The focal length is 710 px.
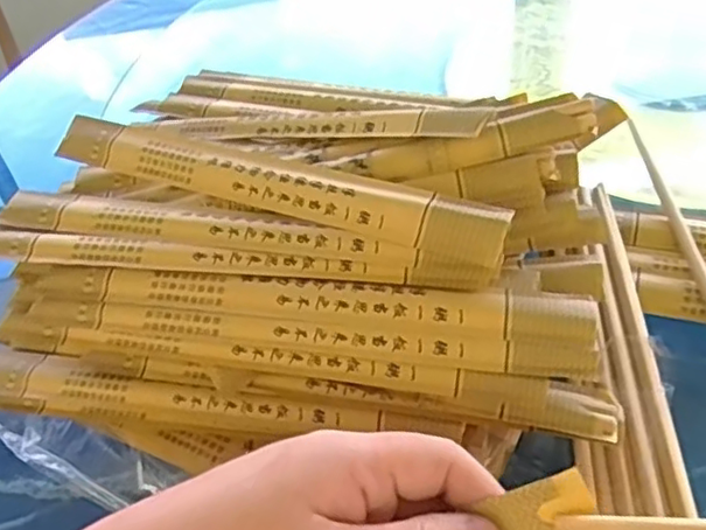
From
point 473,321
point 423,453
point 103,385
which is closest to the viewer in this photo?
point 423,453

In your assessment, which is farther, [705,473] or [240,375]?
[705,473]

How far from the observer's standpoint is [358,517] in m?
0.240

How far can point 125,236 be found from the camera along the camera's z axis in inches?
13.92

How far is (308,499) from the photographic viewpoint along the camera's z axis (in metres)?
0.231

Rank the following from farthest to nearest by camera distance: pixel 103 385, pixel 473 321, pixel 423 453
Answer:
1. pixel 103 385
2. pixel 473 321
3. pixel 423 453

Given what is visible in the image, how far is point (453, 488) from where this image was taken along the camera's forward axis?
0.248m

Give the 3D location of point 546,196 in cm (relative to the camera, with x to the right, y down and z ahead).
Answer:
(9.2, -3.3, 34.4)

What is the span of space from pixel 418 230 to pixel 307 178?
6.5 centimetres

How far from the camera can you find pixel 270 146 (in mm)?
393

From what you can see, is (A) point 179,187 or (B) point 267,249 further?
(A) point 179,187

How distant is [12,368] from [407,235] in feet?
0.737

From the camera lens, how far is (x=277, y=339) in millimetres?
323

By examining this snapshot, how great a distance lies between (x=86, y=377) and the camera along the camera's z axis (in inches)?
14.14

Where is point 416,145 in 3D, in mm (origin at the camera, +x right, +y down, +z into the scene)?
(32, -60, 359)

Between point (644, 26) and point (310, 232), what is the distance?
39.2cm

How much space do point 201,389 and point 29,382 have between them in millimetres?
99

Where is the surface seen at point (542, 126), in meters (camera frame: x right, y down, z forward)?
(0.092, -0.068, 0.352)

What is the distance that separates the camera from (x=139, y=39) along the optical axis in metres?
0.790

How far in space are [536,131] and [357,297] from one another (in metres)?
0.122

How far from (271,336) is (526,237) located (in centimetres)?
13.2

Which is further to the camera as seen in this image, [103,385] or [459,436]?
[103,385]

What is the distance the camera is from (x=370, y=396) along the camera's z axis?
329 millimetres
